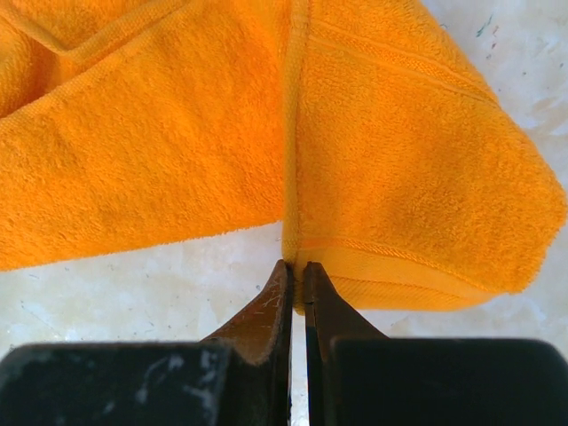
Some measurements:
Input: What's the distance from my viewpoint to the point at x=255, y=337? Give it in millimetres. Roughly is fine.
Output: That's 78 millimeters.
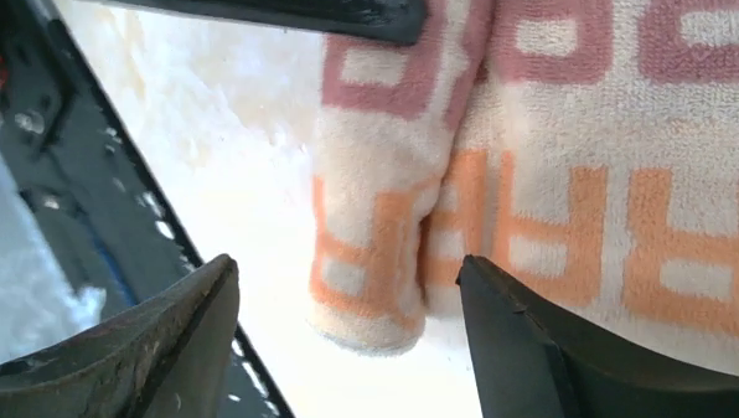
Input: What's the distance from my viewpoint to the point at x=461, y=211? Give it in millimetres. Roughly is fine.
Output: That's 168 millimeters.
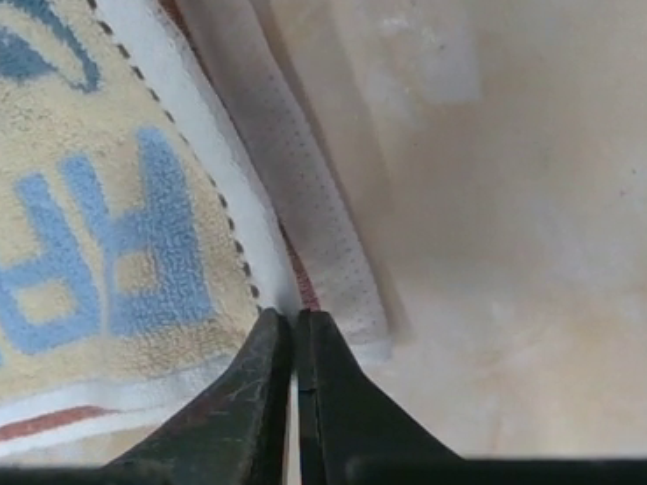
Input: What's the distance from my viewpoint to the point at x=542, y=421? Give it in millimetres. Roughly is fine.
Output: That's 166 millimeters.
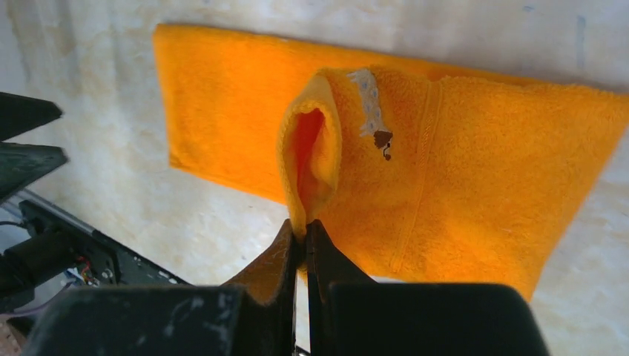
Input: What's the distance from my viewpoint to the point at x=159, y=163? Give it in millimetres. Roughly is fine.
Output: That's 321 millimeters.
